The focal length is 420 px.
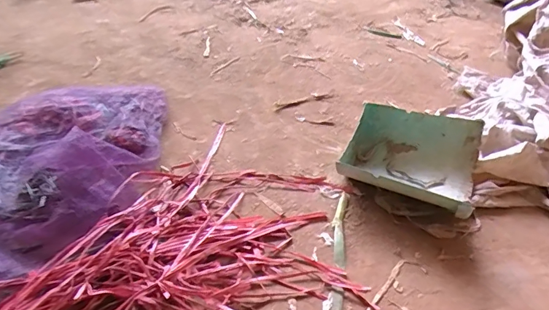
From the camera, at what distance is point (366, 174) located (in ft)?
3.566

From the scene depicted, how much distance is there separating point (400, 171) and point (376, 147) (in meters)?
0.098

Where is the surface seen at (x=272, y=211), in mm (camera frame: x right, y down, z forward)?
(-5, 145, 1090)

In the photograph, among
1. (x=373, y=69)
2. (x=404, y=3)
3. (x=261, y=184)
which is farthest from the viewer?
(x=404, y=3)

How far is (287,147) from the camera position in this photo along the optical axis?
4.245ft

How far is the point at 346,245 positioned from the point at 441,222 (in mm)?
267

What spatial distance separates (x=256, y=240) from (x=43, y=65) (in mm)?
1238

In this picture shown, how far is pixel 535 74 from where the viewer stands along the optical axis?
4.388 ft

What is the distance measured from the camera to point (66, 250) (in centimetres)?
89.4

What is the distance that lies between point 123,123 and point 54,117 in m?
0.182

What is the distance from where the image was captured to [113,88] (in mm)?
1336

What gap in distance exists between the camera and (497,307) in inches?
36.46

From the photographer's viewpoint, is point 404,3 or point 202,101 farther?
point 404,3

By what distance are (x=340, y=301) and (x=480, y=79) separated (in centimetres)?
115.2

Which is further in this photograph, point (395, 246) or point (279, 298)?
point (395, 246)

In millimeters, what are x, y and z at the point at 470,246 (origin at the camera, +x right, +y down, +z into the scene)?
(487, 228, 1046)

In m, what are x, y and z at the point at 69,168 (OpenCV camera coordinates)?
(-0.529, 0.036, 1.087)

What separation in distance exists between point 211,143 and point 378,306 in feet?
2.150

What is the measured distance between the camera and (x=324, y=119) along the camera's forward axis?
141.0 cm

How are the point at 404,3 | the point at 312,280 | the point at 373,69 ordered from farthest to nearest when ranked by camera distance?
1. the point at 404,3
2. the point at 373,69
3. the point at 312,280

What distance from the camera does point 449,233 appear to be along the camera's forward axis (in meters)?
1.070

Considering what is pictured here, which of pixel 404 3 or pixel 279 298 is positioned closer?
pixel 279 298

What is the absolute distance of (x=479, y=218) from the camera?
1.128m
